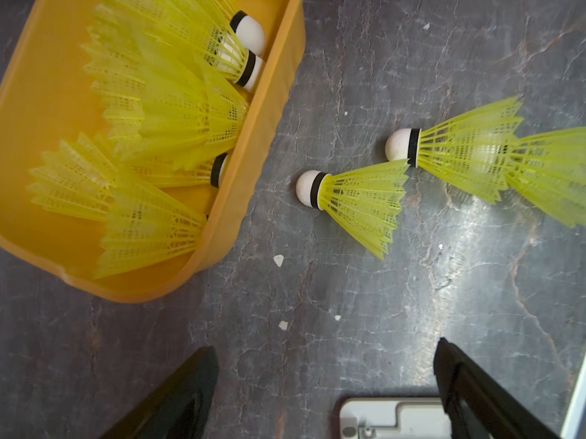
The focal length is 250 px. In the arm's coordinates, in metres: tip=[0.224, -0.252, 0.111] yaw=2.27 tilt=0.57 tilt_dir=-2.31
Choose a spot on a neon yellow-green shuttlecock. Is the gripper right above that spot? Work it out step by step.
Neon yellow-green shuttlecock: at (565, 168)
Going straight down, the gripper lands at: (337, 299)
Error right in the image ~ 0.140 m
Error up in the image ~ 0.083 m
Image right, in the arm's axes = (cos(yaw), sin(yaw)) = (cos(2.27), sin(2.27)) = (-0.644, 0.765)
Image up, in the arm's axes = (-sin(yaw), cos(yaw)) = (-0.765, -0.644)
Move = error right * image right + error up * image up = 0.140 * (-0.644, 0.765) + 0.083 * (-0.765, -0.644) = (-0.154, 0.054) m
Target = tip + move = (0.224, -0.252) + (-0.154, 0.054) = (0.070, -0.198) m
Distance to move = sqrt((-0.154)**2 + 0.054**2) = 0.163 m
Lined up (within 0.02 m)? 0.163 >= 0.02, so no
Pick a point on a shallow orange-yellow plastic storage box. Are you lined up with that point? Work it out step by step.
Shallow orange-yellow plastic storage box: at (47, 107)
Going straight down, the gripper lands at: (337, 299)
Error right in the image ~ -0.202 m
Error up in the image ~ 0.132 m
Image right, in the arm's axes = (cos(yaw), sin(yaw)) = (cos(2.27), sin(2.27)) = (-0.644, 0.765)
Image up, in the arm's axes = (-sin(yaw), cos(yaw)) = (-0.765, -0.644)
Move = error right * image right + error up * image up = -0.202 * (-0.644, 0.765) + 0.132 * (-0.765, -0.644) = (0.029, -0.240) m
Target = tip + move = (0.224, -0.252) + (0.029, -0.240) = (0.253, -0.492) m
Distance to move = sqrt(0.029**2 + (-0.240)**2) = 0.242 m
Lined up (within 0.02 m)? 0.242 >= 0.02, so no
